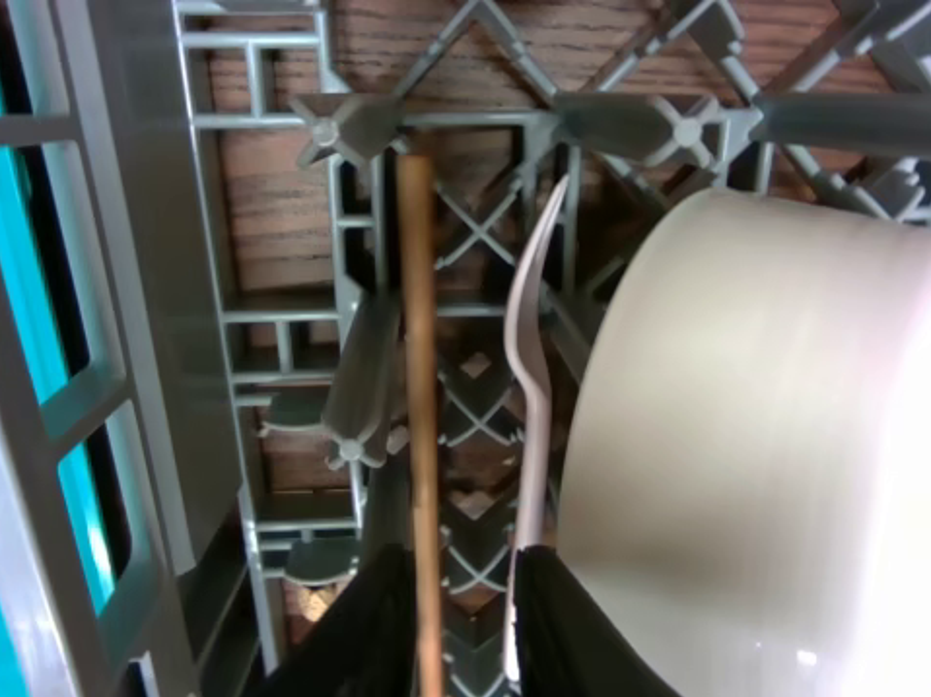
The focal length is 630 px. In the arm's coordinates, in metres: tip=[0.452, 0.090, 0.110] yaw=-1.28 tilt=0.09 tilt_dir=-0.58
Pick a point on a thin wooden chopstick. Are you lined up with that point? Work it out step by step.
Thin wooden chopstick: pixel (414, 164)
Going straight down, the gripper lands at: (441, 355)
Gap right in the picture ≈ -0.006 m
Gap up in the picture ≈ 0.053 m
Picture right, in the arm's axes = (cos(yaw), sin(yaw)) = (cos(-1.28), sin(-1.28)) = (0.287, -0.958)
Picture up, in the arm's axes = (-sin(yaw), cos(yaw)) = (0.958, 0.287)
Move = gap right × picture right + gap up × picture up = -0.006 × (0.287, -0.958) + 0.053 × (0.958, 0.287) = (0.049, 0.021) m
New position = tip + move = (0.452, 0.090) + (0.049, 0.021) = (0.501, 0.111) m
Distance to move = √(0.049² + 0.021²) = 0.053 m
Lined up (within 0.02 m)? 0.053 ≥ 0.02, so no
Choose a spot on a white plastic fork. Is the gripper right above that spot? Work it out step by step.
White plastic fork: pixel (535, 375)
Going straight down, the gripper lands at: (441, 355)
Gap right in the picture ≈ 0.025 m
Gap up in the picture ≈ 0.000 m
Picture right, in the arm's axes = (cos(yaw), sin(yaw)) = (cos(-1.28), sin(-1.28)) = (0.287, -0.958)
Picture up, in the arm's axes = (-sin(yaw), cos(yaw)) = (0.958, 0.287)
Move = gap right × picture right + gap up × picture up = 0.025 × (0.287, -0.958) + 0.000 × (0.958, 0.287) = (0.007, -0.024) m
New position = tip + move = (0.452, 0.090) + (0.007, -0.024) = (0.459, 0.066) m
Distance to move = √(0.007² + (-0.024)²) = 0.025 m
Lined up (within 0.02 m)? 0.025 ≥ 0.02, so no
